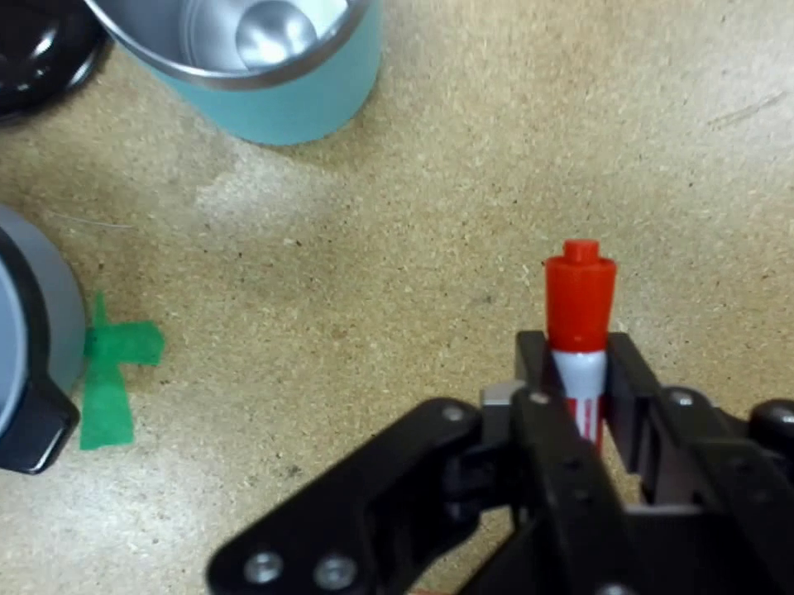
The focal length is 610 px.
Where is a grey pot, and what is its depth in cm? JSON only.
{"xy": [63, 284], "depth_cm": 24.6}
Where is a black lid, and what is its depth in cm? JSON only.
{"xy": [14, 58], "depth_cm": 24.3}
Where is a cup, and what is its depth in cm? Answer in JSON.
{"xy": [295, 108], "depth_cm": 21.3}
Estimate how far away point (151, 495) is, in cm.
28.3
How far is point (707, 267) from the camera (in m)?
0.314
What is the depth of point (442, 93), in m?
0.283
